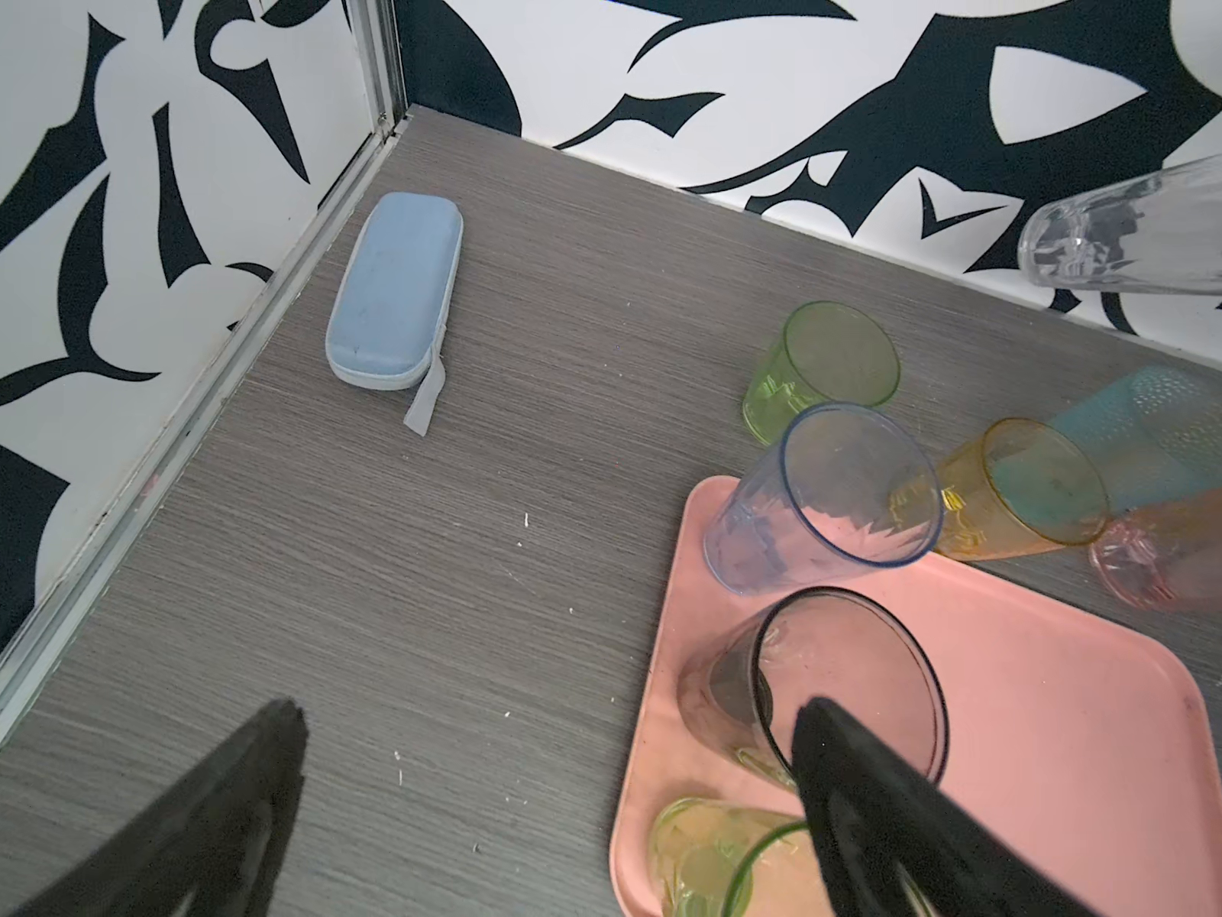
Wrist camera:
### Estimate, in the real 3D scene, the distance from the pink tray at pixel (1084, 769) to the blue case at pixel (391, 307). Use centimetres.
57.0cm.

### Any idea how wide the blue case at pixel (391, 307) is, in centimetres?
8.5cm.

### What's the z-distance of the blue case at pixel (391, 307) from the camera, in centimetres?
39.5cm.

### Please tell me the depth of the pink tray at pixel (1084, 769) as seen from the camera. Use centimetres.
34.4cm.

